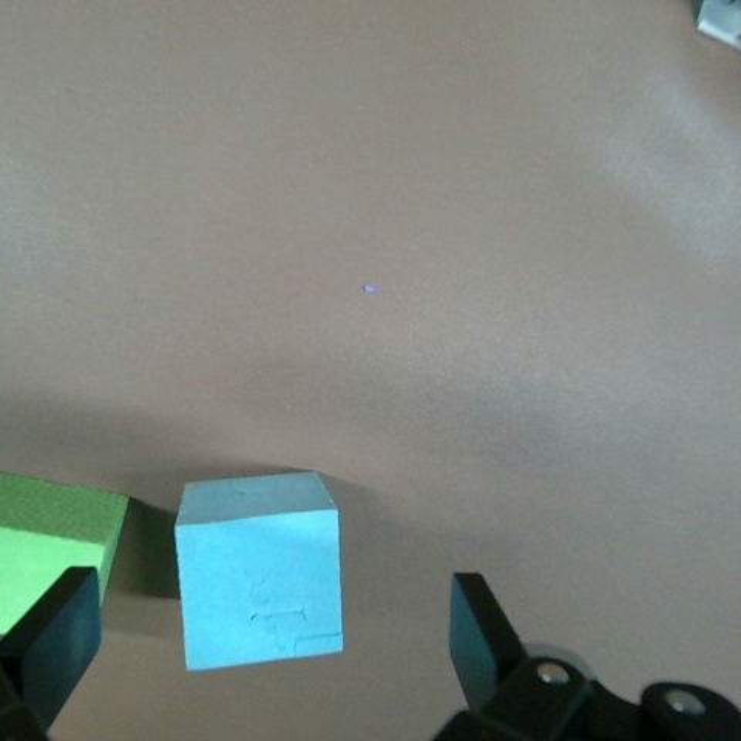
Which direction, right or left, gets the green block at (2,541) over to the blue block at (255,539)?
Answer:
right
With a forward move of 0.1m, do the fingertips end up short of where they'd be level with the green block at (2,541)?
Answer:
No.
